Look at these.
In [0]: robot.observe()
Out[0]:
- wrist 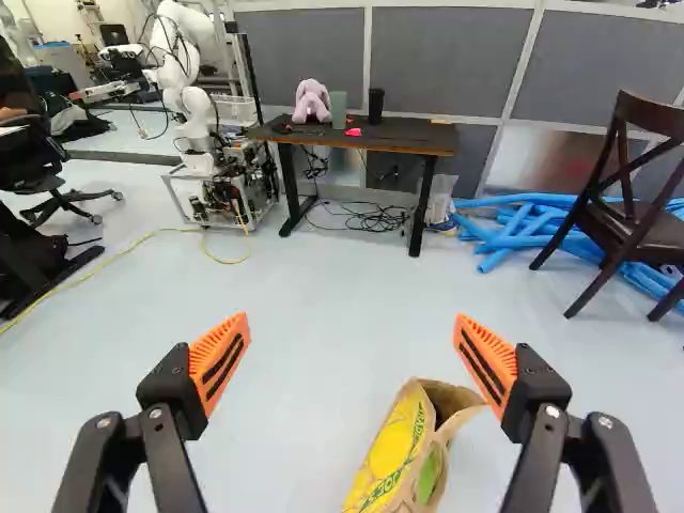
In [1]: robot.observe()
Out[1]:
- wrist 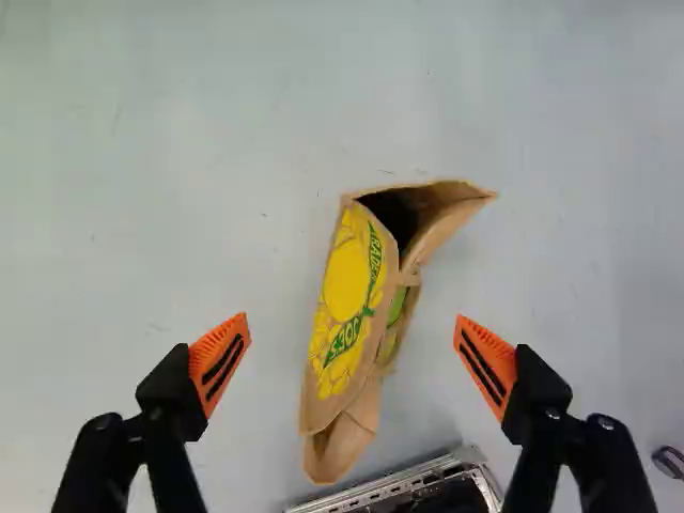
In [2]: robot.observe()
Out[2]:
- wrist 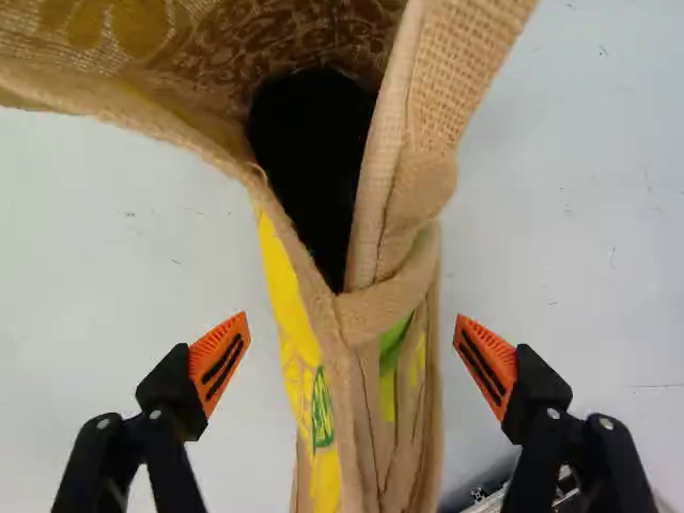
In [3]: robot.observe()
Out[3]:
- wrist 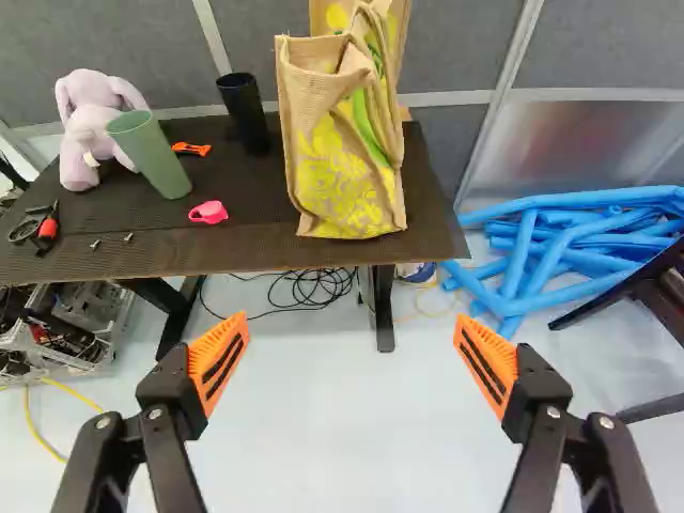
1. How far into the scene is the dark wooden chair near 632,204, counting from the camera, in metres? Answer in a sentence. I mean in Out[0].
Its depth is about 0.94 m.
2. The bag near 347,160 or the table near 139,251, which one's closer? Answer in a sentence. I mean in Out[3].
The bag is closest.
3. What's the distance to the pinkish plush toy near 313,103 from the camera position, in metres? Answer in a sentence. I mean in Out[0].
Its depth is about 1.47 m.
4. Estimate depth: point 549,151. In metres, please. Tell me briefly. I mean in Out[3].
About 1.08 m.
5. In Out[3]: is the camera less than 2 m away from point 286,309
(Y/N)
Y
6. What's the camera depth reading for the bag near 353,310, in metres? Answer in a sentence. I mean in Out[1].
The camera is 0.49 m from the bag near 353,310.
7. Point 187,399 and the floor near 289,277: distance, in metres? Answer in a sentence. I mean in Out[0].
I'd say 1.34 m.
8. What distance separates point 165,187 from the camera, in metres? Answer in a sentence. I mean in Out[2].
The camera is 0.35 m from point 165,187.
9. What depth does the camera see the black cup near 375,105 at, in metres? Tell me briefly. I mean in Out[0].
1.41 m.
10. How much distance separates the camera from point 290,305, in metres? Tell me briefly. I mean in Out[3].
Around 1.14 m.
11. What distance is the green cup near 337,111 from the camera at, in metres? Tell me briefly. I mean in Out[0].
About 1.34 m from the camera.
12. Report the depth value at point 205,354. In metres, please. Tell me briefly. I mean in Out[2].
0.13 m from the camera.
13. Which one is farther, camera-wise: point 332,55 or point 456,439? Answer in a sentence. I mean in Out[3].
The farther one is point 456,439.
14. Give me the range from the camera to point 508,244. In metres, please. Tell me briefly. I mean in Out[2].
0.37 m from the camera.
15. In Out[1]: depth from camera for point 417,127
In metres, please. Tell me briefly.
About 0.64 m from the camera.
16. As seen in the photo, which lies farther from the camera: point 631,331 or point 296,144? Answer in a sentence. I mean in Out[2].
That's point 631,331.
